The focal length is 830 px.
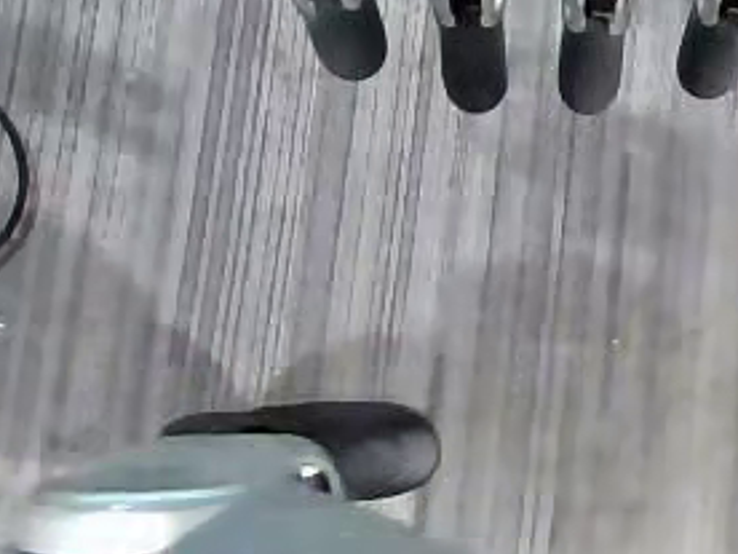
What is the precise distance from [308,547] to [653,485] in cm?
48.9

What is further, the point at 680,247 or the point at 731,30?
the point at 680,247

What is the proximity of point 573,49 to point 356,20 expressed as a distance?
4.2cm

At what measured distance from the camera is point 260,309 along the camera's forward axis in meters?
0.597

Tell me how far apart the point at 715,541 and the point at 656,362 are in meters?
0.145

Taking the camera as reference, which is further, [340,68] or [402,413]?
[402,413]

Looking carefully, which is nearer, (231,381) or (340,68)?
(340,68)

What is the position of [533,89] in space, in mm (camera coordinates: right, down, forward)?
(124, -141, 615)

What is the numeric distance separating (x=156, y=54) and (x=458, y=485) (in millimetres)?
364

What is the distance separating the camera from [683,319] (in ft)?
2.032

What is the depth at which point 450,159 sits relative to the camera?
1.998 ft

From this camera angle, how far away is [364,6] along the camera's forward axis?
0.505 ft

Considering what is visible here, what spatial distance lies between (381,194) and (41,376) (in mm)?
246

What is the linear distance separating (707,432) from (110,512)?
0.463m

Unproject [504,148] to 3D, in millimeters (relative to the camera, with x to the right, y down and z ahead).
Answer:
(100, -95, 612)

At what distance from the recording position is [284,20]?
1.994 feet

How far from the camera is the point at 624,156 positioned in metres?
0.620

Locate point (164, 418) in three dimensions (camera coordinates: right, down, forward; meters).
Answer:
(-0.130, 0.093, 0.590)

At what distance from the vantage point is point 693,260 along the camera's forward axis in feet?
2.040

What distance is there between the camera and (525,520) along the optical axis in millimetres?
602

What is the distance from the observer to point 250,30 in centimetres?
60.5
